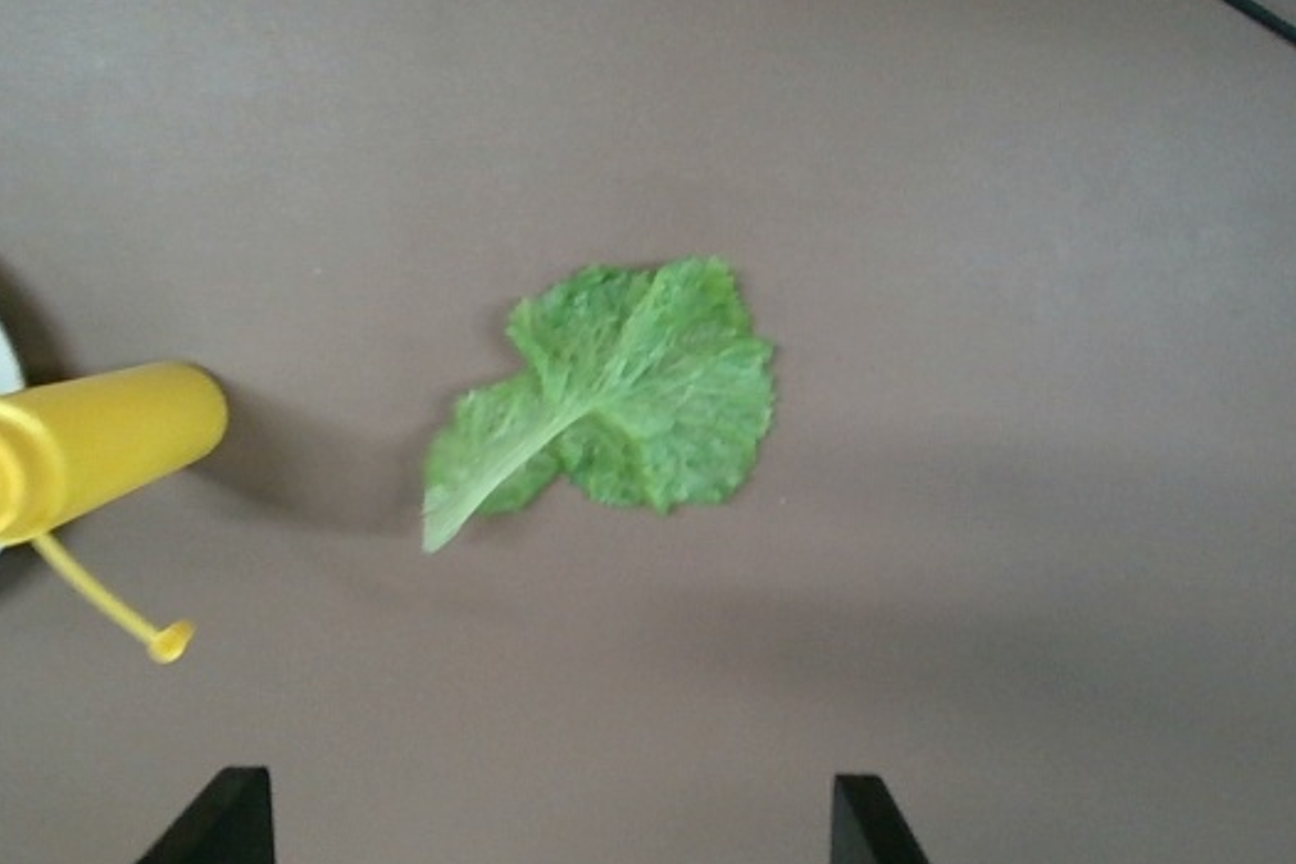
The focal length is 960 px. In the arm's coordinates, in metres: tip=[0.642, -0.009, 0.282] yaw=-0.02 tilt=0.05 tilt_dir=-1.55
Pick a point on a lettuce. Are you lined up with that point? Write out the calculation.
Lettuce: at (613, 398)
Going straight down, the gripper lands at: (592, 476)
Gap right in the picture: about 0.010 m
Gap up in the picture: about 0.038 m
Picture right, in the arm's axes = (cos(yaw), sin(yaw)) = (cos(-0.02), sin(-0.02)) = (1.000, -0.020)
Picture up, in the arm's axes = (-sin(yaw), cos(yaw)) = (0.020, 1.000)
Move = gap right * picture right + gap up * picture up = 0.010 * (1.000, -0.020) + 0.038 * (0.020, 1.000) = (0.011, 0.038) m
Target = tip + move = (0.642, -0.009) + (0.011, 0.038) = (0.653, 0.029) m
Length of the move = sqrt(0.011^2 + 0.038^2) = 0.040 m
Lined up (within 0.02 m)? 0.040 >= 0.02, so no
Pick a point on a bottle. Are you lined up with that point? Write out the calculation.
Bottle: at (65, 445)
Going straight down, the gripper lands at: (592, 476)
Gap right in the picture: about -0.167 m
Gap up in the picture: about 0.038 m
Picture right, in the arm's axes = (cos(yaw), sin(yaw)) = (cos(-0.02), sin(-0.02)) = (1.000, -0.020)
Picture up, in the arm's axes = (-sin(yaw), cos(yaw)) = (0.020, 1.000)
Move = gap right * picture right + gap up * picture up = -0.167 * (1.000, -0.020) + 0.038 * (0.020, 1.000) = (-0.166, 0.041) m
Target = tip + move = (0.642, -0.009) + (-0.166, 0.041) = (0.476, 0.032) m
Length of the move = sqrt((-0.166)^2 + 0.041^2) = 0.171 m
Lined up (within 0.02 m)? 0.171 >= 0.02, so no
